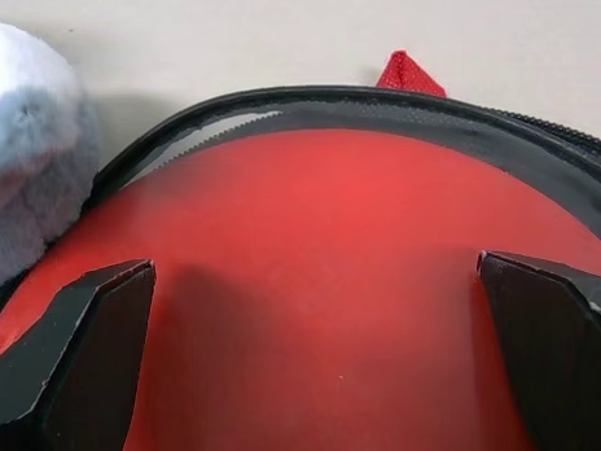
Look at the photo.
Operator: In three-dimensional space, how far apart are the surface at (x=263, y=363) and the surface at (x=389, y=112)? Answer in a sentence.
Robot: I'd say 7.8 cm.
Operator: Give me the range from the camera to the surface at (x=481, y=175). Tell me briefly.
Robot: Looks like 12.6 cm.
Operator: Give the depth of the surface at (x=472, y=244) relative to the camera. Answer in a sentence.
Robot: The depth is 11.6 cm.
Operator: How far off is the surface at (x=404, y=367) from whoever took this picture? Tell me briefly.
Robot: Depth: 10.0 cm.
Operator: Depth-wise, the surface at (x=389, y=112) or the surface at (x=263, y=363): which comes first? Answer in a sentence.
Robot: Pretty sure it's the surface at (x=263, y=363).
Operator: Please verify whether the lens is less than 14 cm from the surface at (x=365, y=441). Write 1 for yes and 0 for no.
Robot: 1
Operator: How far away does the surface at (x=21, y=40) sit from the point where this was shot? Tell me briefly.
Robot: About 10.7 cm from the camera.
